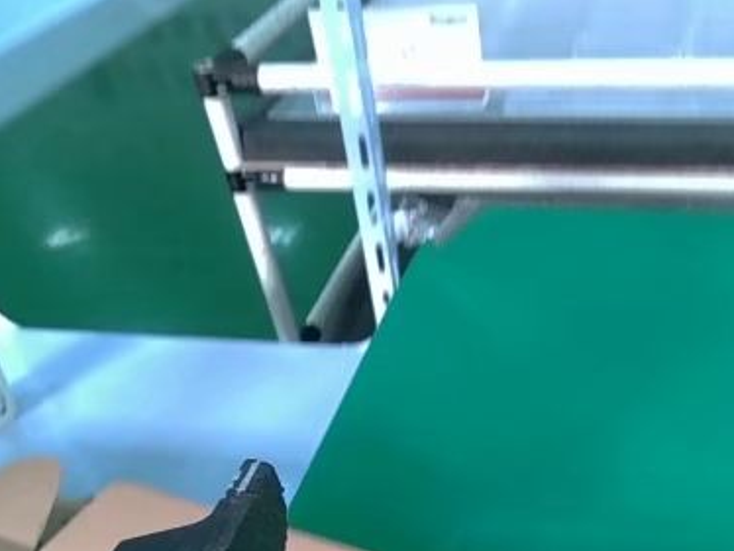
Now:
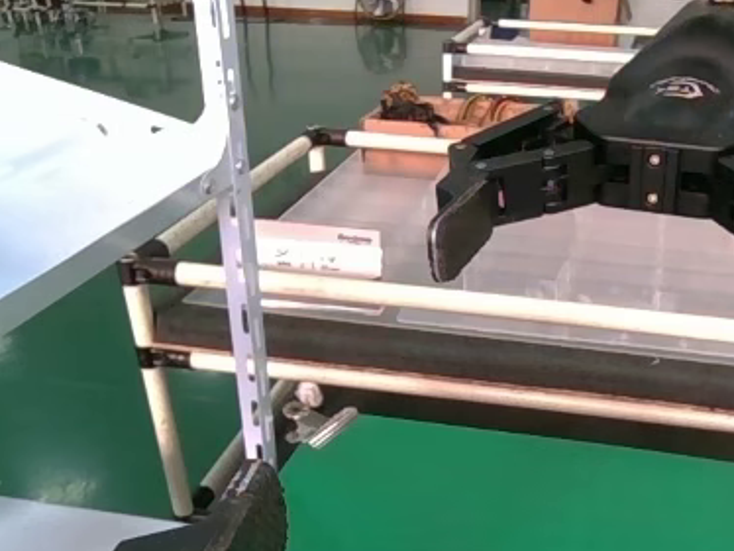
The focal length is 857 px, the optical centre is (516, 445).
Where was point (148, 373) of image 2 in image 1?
[241, 198]
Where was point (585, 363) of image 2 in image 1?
[723, 136]
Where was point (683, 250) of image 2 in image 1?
out of view
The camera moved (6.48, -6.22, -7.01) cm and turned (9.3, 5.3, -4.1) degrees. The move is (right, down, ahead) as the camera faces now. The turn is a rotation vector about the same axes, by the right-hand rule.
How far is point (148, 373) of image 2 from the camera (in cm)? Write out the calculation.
Same point in image 1: (241, 198)
Lens distortion: small
With the camera's turn undone = (241, 198) rotated by (-9.3, -5.3, 4.1) degrees = (176, 316)
Shift in y = 316 − 373 = -57 px
Pixels from centre = 316 − 445 = -129 px
Depth = (focal length × move down − pixels from centre × move ahead) ÷ shift = (857 × (-6.22) − (-129) × (-7.01)) ÷ (-57) = (-5330.54 − 904.29) ÷ (-57) = -6234.83 ÷ (-57) = 109.4 cm
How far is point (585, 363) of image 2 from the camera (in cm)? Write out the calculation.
Same point in image 1: (723, 136)
Lens distortion: small
With the camera's turn undone = (723, 136) rotated by (-9.3, -5.3, 4.1) degrees = (649, 301)
Shift in x = 649 − 585 = 64 px
Pixels from centre = 649 − 516 = 133 px
Depth = (focal length × move right − pixels from centre × move ahead) ÷ shift = (857 × 6.48 − 133 × (-7.01)) ÷ 64 = (5553.36 − (-932.33)) ÷ 64 = 6485.69 ÷ 64 = 101.3 cm
